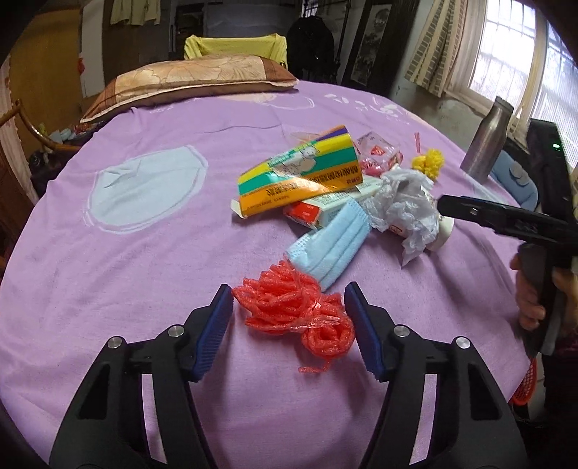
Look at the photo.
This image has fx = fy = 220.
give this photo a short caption two grippers reaching into a small heap of clutter on a purple sheet.
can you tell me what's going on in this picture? a black gripper is reaching for a stringy bundle next to a pile of packets and wrappers on a bed-like surface, while another gripper works from the right.
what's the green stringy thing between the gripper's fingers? it's red, not green
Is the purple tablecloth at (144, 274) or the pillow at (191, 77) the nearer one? the purple tablecloth
